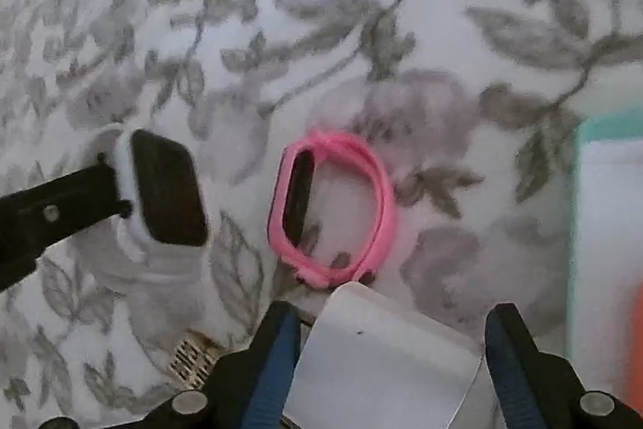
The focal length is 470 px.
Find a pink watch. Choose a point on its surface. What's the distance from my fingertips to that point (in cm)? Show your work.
Where the fingertips would meet: pixel (391, 318), depth ~ 12.9 cm
Pink watch: pixel (350, 151), depth ~ 19.0 cm
Forward = object depth - fingertip depth = 19.0 - 12.9 = 6.1 cm
Right of the fingertips ~ -1.6 cm
Down from the fingertips ~ -5.1 cm
Total distance = sqrt(forward**2 + right**2 + down**2) = sqrt(6.1**2 + (-1.6)**2 + (-5.1)**2) = 8.1 cm
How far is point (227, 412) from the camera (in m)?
0.07
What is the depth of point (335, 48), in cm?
23.1
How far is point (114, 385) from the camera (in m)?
0.20
